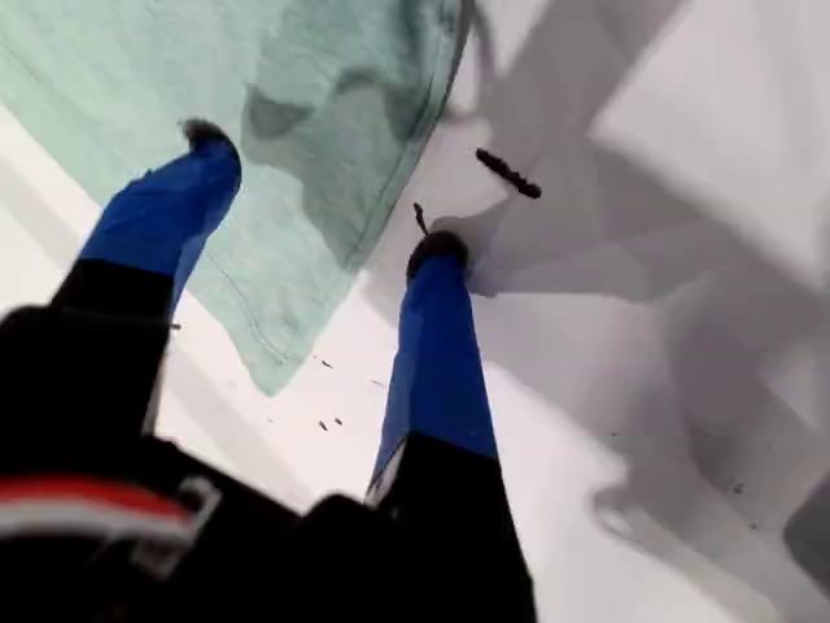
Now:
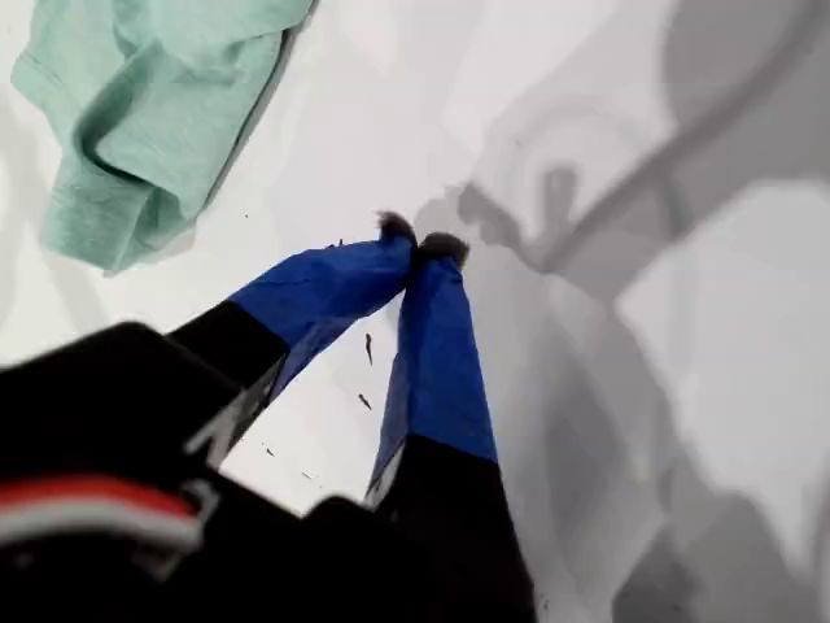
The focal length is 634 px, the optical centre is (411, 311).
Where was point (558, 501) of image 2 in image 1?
[735, 379]
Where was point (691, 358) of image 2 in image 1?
out of view
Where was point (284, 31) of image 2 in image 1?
out of view
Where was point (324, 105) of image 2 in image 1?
out of view
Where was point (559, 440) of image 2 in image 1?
[722, 300]
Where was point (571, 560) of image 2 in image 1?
[768, 447]
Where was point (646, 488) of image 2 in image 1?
out of view
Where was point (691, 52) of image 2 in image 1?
out of view
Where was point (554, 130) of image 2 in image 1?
out of view
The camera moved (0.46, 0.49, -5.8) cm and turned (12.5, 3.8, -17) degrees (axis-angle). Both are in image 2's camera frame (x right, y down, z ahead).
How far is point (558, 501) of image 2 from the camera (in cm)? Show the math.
Match in image 1: (735, 379)
Lens distortion: small
Without the rotation = (735, 379) rotated by (-12.5, -3.8, 17) degrees = (647, 609)
Parallax in y = 609 - 501 = 108 px
Pixels from centre = 609 - 311 = 298 px
Depth = (focal length * move down - pixels from centre * move ahead) / parallax = (634 * 0.49 - 298 * (-5.8)) / 108 = (310.66 - (-1728.4)) / 108 = 2039.06 / 108 = 18.9 cm
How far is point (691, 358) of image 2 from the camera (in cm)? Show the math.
Match in image 1: out of view, so can't triangulate
Estimated depth: about 16.1 cm
